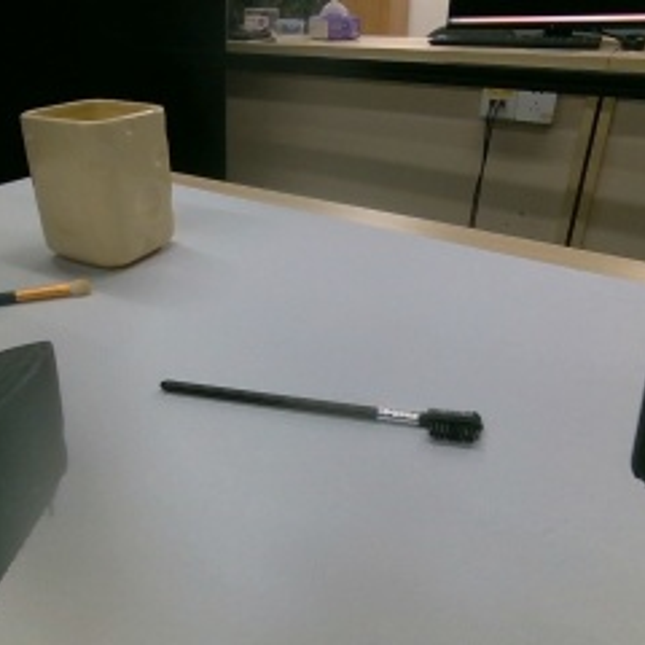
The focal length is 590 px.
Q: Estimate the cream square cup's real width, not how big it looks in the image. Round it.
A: about 4 inches
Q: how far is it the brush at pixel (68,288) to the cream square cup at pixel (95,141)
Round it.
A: about 4 inches
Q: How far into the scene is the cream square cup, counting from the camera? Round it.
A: about 15 inches
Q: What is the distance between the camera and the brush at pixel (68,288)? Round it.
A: about 16 inches
